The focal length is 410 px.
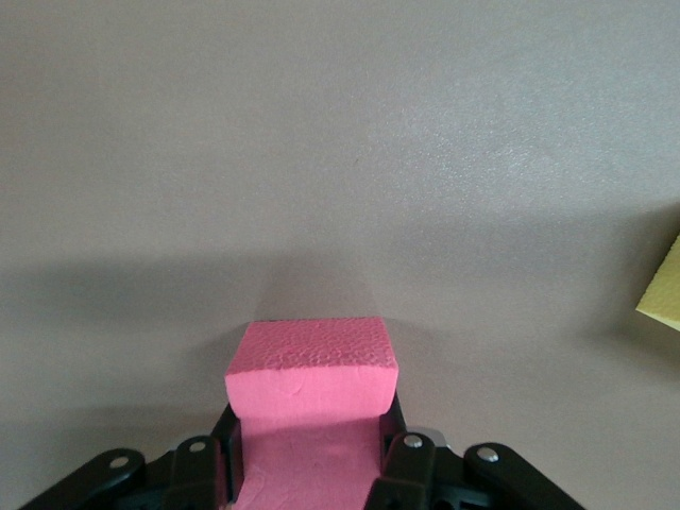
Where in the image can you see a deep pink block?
(310,392)

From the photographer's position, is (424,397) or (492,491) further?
(424,397)

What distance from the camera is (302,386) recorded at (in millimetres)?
130

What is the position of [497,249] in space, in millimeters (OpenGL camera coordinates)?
(70, 3, -184)

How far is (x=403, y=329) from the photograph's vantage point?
188mm

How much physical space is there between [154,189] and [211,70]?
0.06m

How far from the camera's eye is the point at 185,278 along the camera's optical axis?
0.19 meters

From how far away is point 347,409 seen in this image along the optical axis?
0.433 feet

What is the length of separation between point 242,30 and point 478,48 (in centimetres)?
10.1

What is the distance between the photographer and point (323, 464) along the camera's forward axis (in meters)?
0.13

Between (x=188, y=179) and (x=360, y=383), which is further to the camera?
(x=188, y=179)

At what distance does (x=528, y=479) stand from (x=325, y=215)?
0.404 ft

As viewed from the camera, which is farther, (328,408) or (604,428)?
(604,428)

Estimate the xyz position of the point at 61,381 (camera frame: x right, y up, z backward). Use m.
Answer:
(-0.132, -0.059, -0.191)

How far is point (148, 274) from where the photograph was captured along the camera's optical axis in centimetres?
18.6

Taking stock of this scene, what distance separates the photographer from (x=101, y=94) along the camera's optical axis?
17.8cm

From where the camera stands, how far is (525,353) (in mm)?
189

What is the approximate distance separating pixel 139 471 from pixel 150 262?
10.1 centimetres
